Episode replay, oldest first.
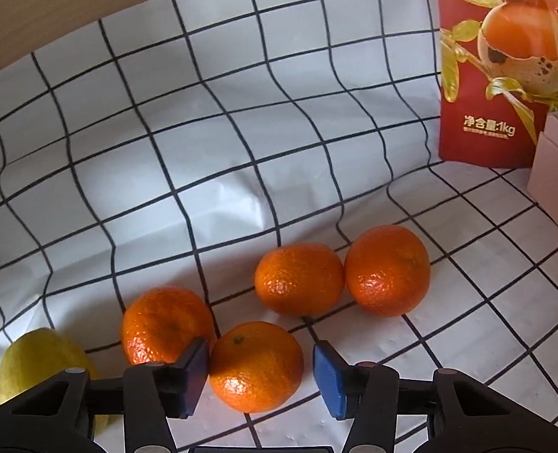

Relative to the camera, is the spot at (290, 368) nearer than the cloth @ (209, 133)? Yes
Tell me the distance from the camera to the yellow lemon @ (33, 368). The yellow lemon @ (33, 368) appears at a camera distance of 0.131 m.
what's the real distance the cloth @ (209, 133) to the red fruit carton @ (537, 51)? The distance of the cloth @ (209, 133) from the red fruit carton @ (537, 51) is about 0.227 m.
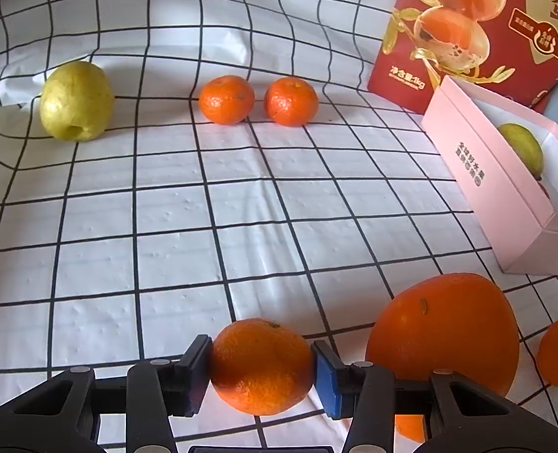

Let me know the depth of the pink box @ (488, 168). Measured from the camera, the pink box @ (488, 168) is 0.265 m away.
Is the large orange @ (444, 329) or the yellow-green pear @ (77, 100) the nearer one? For the large orange @ (444, 329) versus the yellow-green pear @ (77, 100), closer to the camera is the large orange.
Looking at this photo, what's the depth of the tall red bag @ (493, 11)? The depth of the tall red bag @ (493, 11) is 0.285 m.
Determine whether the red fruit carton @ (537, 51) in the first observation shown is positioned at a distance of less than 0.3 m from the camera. Yes
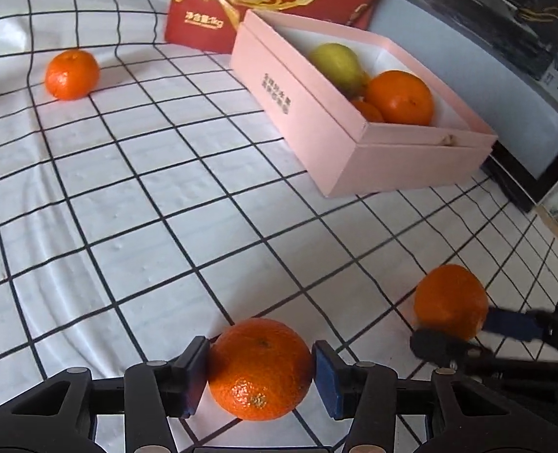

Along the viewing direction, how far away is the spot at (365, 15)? Looking through the camera, the spot at (365, 15) is about 0.405 m away.
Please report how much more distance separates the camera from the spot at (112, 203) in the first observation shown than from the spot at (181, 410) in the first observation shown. How much farther the spot at (112, 203) in the first observation shown is than the spot at (181, 410) in the first observation shown from the camera: 0.093 m.
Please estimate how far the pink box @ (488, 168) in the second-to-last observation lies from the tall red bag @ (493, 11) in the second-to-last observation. The pink box @ (488, 168) in the second-to-last observation and the tall red bag @ (493, 11) in the second-to-last observation sit about 0.186 m from each other.
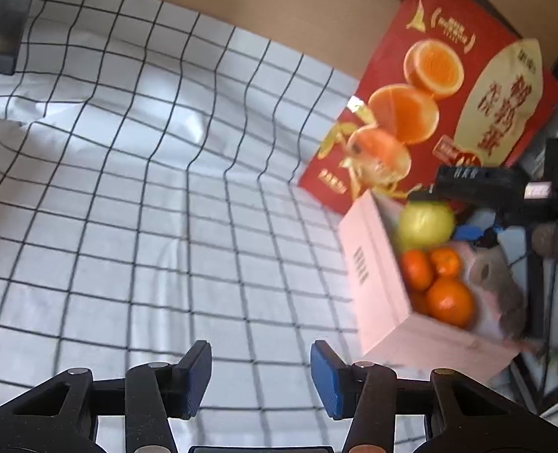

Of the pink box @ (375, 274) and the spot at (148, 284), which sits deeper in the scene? As for the pink box @ (375, 274) and the spot at (148, 284), the farther away is the pink box @ (375, 274).
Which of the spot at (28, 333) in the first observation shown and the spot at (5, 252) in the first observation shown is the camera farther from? Given the spot at (28, 333) in the first observation shown and the spot at (5, 252) in the first observation shown, the farther one from the lens is the spot at (5, 252) in the first observation shown.
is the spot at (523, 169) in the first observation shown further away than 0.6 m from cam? No
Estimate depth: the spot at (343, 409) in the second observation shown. The range from the camera to the spot at (343, 409) in the second observation shown is 0.097 m.
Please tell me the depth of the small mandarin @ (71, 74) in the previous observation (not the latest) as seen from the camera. The distance between the camera and the small mandarin @ (71, 74) in the previous observation (not the latest) comes out to 0.231 m.
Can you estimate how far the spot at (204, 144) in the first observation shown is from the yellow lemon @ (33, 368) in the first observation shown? A string stretched from the yellow lemon @ (33, 368) in the first observation shown to the spot at (204, 144) in the first observation shown would measure 0.145 m.
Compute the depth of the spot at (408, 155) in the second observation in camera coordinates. The spot at (408, 155) in the second observation is at a depth of 0.319 m.
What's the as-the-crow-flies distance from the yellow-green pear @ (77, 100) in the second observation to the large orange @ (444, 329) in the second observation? The direct distance between the yellow-green pear @ (77, 100) in the second observation and the large orange @ (444, 329) in the second observation works out to 0.254 m.
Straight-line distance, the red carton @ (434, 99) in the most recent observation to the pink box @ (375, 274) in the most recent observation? From the red carton @ (434, 99) in the most recent observation to the pink box @ (375, 274) in the most recent observation it is 0.227 m.
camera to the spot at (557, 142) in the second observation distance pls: Along the camera's viewing axis, the spot at (557, 142) in the second observation is 0.359 m out.
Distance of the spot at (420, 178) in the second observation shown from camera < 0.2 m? No
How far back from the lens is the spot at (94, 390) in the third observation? Looking through the camera, the spot at (94, 390) in the third observation is about 0.080 m away.
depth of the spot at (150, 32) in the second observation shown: From where the picture was taken, the spot at (150, 32) in the second observation shown is about 0.278 m away.
